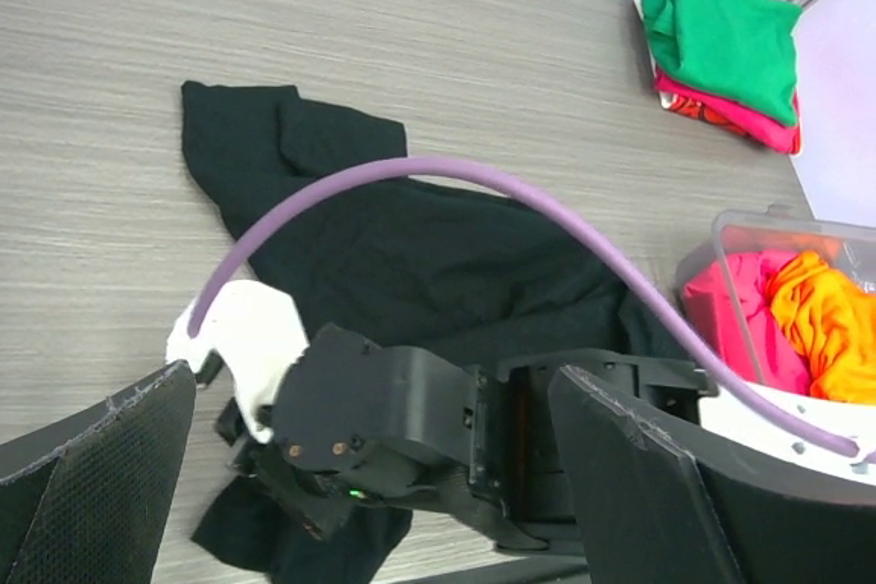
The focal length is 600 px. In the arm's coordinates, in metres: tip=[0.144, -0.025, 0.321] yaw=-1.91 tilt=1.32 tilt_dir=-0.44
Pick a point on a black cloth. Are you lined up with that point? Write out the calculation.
Black cloth: pixel (461, 274)
Where the gripper would land if lowered straight down: (295, 446)
Gap right in the picture ~ 0.187 m
Gap up in the picture ~ 0.204 m
Picture right, in the arm's axes = (cos(yaw), sin(yaw)) = (cos(-1.91), sin(-1.91)) = (-0.333, -0.943)
Picture up, in the arm's axes = (-sin(yaw), cos(yaw)) = (0.943, -0.333)
Move = gap right * picture right + gap up * picture up = 0.187 * (-0.333, -0.943) + 0.204 * (0.943, -0.333) = (0.130, -0.244) m
New position = tip + move = (0.144, -0.025) + (0.130, -0.244) = (0.274, -0.269) m
Length of the move = sqrt(0.130**2 + (-0.244)**2) = 0.276 m
Lined up (within 0.02 m)? 0.276 >= 0.02, so no
